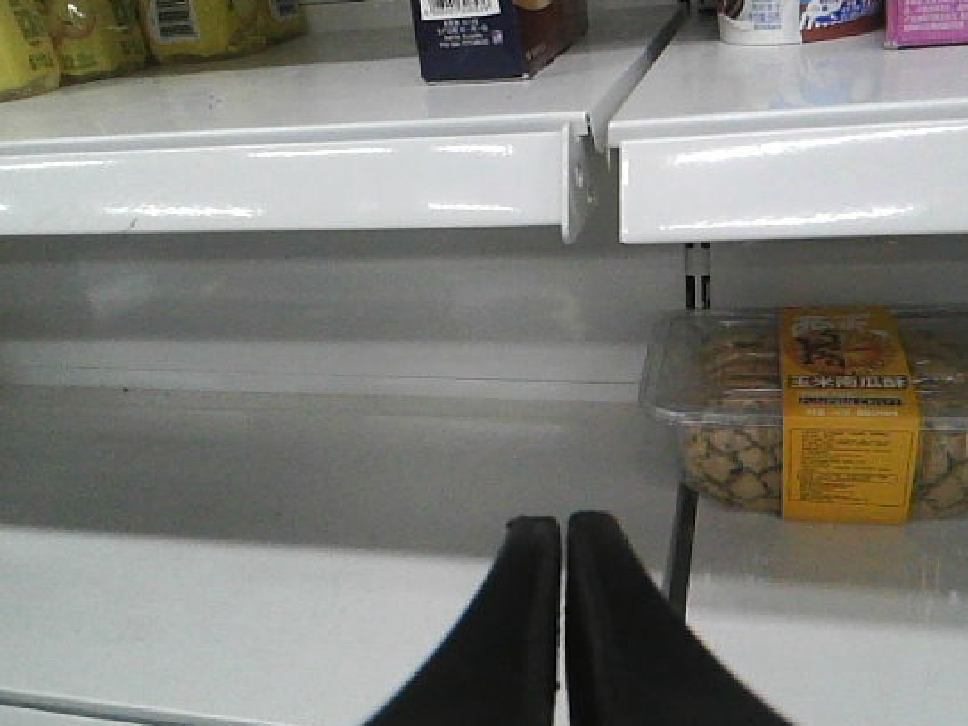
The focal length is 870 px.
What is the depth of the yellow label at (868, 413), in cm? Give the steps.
Physical size ~ 7.4 cm
Edge pixels: (783, 415), (920, 413)
Apparent size = sqrt((920 - 783)**2 + (415 - 413)**2) = 137 px
Distance = focal length * physical size / apparent size = 870 * 7.4 / 137 = 47.0 cm
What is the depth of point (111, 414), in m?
0.775
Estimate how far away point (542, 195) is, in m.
0.284
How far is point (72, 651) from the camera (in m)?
0.510
